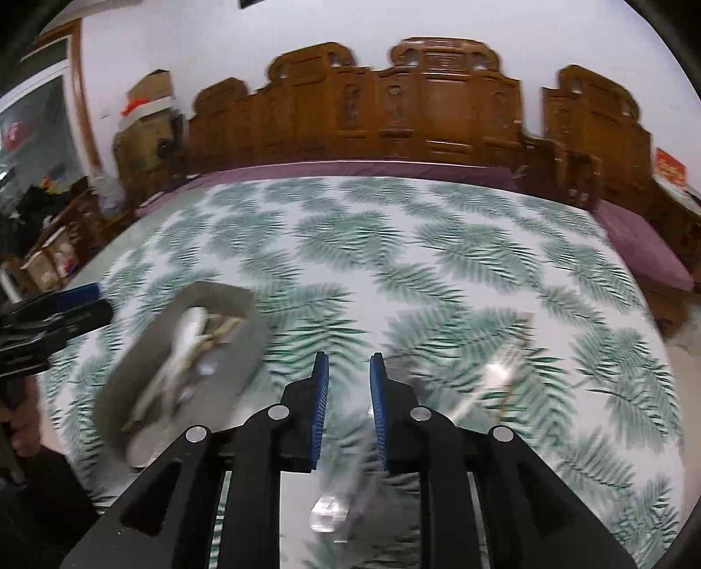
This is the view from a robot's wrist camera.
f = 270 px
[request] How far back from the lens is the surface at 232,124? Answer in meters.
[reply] 1.353
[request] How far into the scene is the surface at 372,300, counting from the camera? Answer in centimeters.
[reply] 30.7
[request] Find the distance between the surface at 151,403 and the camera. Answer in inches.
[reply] 8.6
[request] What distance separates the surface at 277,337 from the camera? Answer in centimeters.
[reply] 28.1
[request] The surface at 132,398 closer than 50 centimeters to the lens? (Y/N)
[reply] Y
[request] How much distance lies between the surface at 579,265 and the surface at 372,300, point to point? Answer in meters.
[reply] 0.345
